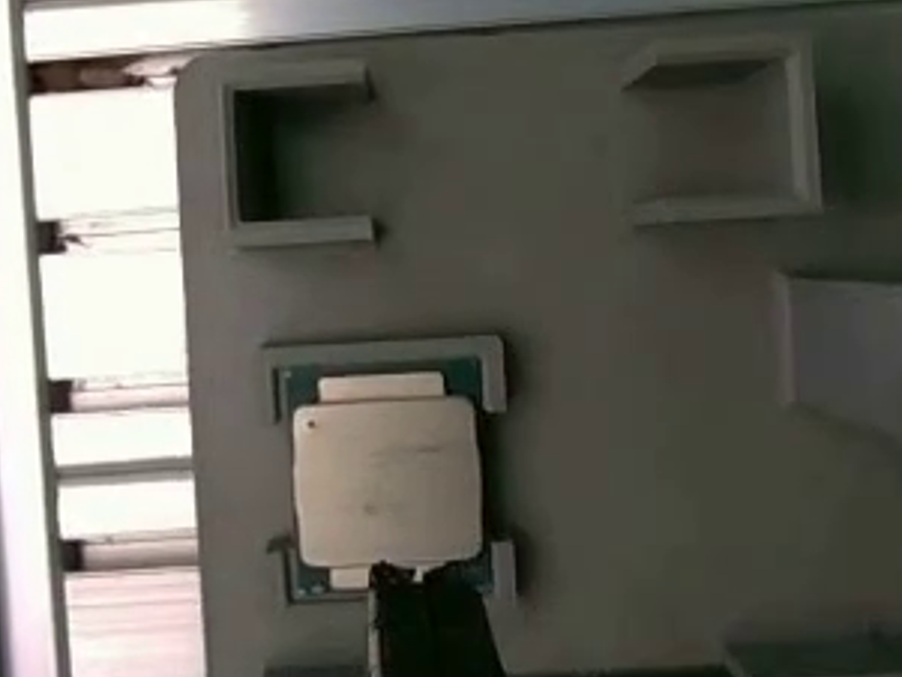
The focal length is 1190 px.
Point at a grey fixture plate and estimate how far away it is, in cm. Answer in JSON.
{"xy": [609, 393], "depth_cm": 28.5}
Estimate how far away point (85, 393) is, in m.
0.298
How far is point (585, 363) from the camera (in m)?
0.285
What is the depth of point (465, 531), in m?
0.270
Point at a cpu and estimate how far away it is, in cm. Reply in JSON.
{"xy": [385, 483], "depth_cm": 27.1}
